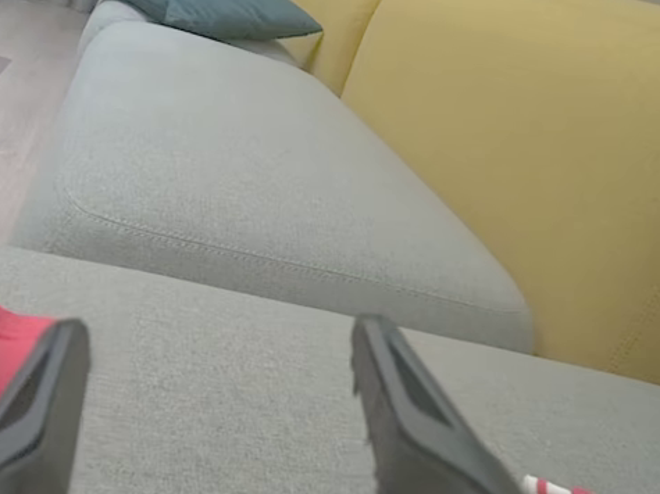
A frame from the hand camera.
distance camera to the spot at pixel (241, 368):
0.38 m
greater camera distance (the spot at pixel (509, 121), the spot at pixel (530, 426)):
The spot at pixel (509, 121)
farthest of the spot at pixel (496, 165) and the spot at pixel (223, 422):
The spot at pixel (496, 165)
foreground pick, the spot at pixel (145, 142) vs the spot at pixel (128, 213):
The spot at pixel (128, 213)
